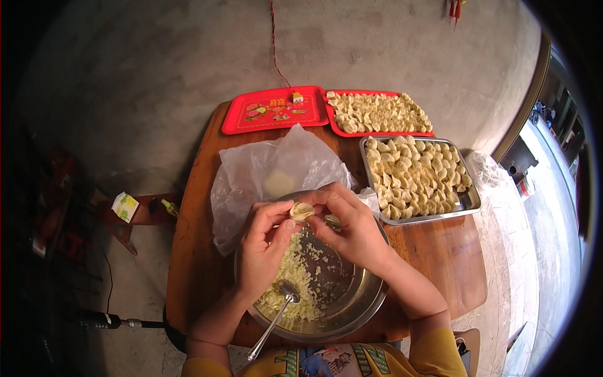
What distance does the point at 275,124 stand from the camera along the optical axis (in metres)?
0.620

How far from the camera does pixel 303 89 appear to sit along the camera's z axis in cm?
70.9

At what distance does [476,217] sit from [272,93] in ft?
5.370

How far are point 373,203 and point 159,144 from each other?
3.846 feet

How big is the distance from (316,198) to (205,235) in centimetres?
34.3

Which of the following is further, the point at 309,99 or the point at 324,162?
the point at 309,99

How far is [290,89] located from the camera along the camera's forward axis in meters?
0.711

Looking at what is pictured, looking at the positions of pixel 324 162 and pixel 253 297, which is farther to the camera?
pixel 324 162

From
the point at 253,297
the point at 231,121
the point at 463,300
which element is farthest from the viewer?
the point at 231,121

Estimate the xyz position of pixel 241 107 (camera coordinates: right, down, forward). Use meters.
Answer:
(-0.212, -0.334, 0.694)

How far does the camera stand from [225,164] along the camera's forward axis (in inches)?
19.28

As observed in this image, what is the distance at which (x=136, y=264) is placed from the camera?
1041 millimetres

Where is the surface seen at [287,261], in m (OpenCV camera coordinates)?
(-0.016, 0.143, 0.382)

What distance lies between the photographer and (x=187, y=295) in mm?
364

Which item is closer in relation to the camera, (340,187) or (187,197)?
(340,187)

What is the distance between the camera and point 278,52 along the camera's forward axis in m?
0.585

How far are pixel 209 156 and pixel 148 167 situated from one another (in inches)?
36.29

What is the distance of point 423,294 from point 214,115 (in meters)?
0.874

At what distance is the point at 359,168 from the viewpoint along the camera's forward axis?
508mm

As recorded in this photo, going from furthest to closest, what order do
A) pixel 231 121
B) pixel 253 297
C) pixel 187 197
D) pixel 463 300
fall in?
pixel 231 121, pixel 187 197, pixel 463 300, pixel 253 297

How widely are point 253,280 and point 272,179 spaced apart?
0.295 m

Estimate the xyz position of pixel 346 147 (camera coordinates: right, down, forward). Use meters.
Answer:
(0.148, -0.129, 0.535)

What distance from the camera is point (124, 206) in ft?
2.193
